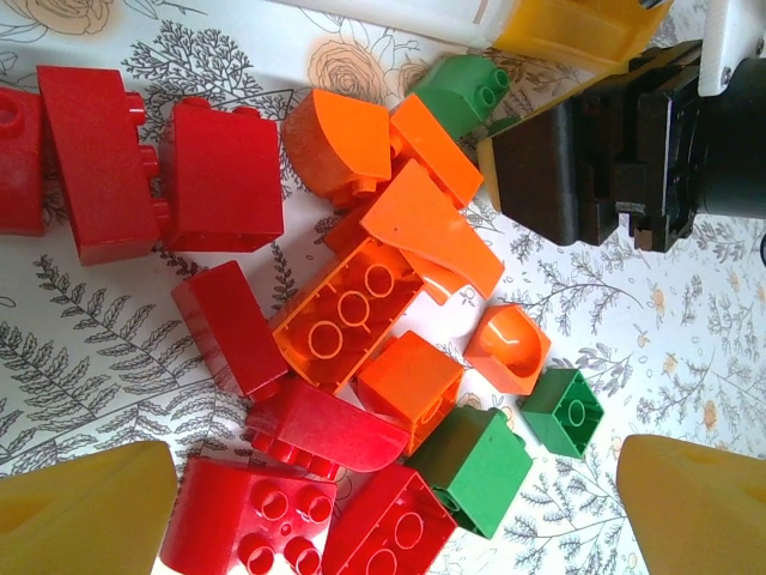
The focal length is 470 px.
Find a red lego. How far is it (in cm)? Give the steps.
Pixel: (217, 302)
Endpoints: (201, 273), (264, 398)
Apparent size = sqrt((264 - 201)^2 + (398 - 273)^2) = 140 px
True size: about 4.2 cm
Distance = focal length * true size / apparent size = 470 * 4.2 / 140 = 14.1 cm
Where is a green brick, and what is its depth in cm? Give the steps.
Pixel: (474, 464)
Endpoints: (436, 429), (513, 498)
Apparent size = sqrt((513 - 436)^2 + (498 - 429)^2) = 103 px
True size: about 4.1 cm
Distance = focal length * true size / apparent size = 470 * 4.1 / 103 = 18.7 cm
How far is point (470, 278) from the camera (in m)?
0.192
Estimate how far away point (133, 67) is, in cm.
16.0
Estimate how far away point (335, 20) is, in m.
0.209
